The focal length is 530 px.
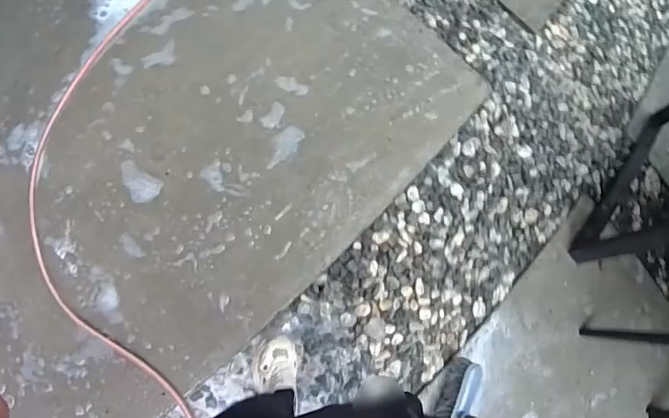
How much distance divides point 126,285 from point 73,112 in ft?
1.720

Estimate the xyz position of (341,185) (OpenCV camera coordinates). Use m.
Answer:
(0.019, -0.061, 1.362)

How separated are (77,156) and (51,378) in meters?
0.622

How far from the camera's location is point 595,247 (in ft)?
4.682

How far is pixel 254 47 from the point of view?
1.404 m

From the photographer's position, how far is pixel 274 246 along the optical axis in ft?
4.290

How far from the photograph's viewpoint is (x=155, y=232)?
50.92 inches

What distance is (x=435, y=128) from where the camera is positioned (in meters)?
1.421

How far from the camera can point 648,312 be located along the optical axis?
4.587 feet

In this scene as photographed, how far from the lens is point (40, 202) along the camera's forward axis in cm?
126.8

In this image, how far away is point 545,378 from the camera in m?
1.329

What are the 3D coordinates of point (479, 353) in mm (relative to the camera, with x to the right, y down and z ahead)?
(397, 378, 1322)

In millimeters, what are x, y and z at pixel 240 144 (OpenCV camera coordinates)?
(-245, -170, 1351)

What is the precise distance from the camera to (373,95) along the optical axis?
141.6cm
